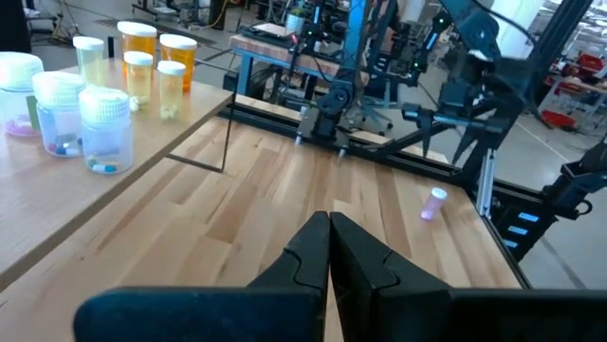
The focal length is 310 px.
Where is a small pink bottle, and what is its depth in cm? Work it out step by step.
Position in the image: (437, 199)
Edge pixels: (426, 220), (441, 188)
Size in pixels = √((441 − 426)² + (220 − 188)²) = 35 px
Physical size ≈ 6.5 cm
Depth = focal length × physical size ÷ size in pixels = 310 × 6.5 ÷ 35 = 57.6 cm
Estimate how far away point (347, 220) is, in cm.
9.7
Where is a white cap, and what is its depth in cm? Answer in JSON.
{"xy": [134, 28], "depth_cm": 39.0}
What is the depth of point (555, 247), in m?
2.246
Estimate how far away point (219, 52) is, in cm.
385.5
